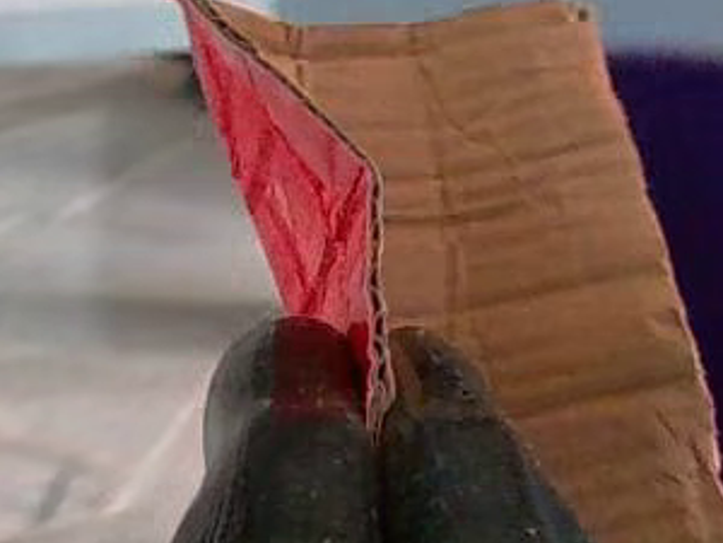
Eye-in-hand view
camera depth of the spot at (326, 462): 3 in
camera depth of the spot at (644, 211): 6 in
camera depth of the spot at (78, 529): 35 in
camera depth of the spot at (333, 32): 6 in
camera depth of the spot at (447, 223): 6 in
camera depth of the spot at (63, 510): 36 in
